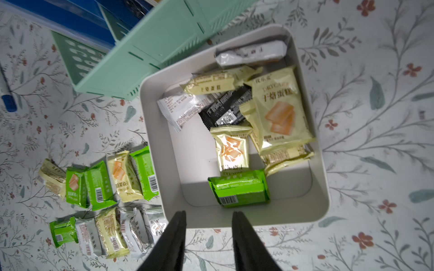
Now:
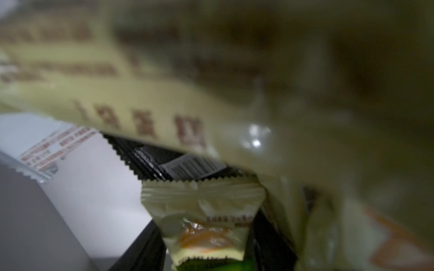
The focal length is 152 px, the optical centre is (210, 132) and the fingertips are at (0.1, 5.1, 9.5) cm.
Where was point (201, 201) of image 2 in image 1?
[229, 131]
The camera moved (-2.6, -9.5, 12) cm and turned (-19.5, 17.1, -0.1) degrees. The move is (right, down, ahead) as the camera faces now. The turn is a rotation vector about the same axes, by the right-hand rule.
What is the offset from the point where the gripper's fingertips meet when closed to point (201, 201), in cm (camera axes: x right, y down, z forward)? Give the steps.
In image 1: (229, 131)
Lens distortion: small
Corrected for the turn = (229, 131) rotated by (19.5, -17.1, 0.1) degrees = (183, 76)
Parallax in y = 76 - 201 = -125 px
Pixels from centre = 76 - 132 = -56 px
Depth = (focal length * move down - pixels from centre * move ahead) / parallax = (152 * (-9.5) - (-56) * 12) / (-125) = (-1444 - (-672)) / (-125) = -772 / (-125) = 6.2 cm
Right of the camera ~ -0.4 cm
Down from the camera ~ 2.6 cm
Offset = (right, down, depth) - fingertips = (-0.4, 2.6, 6.2) - (0.1, 5.1, 9.5) = (-0.5, -2.5, -3.3) cm
Between the fingers? no
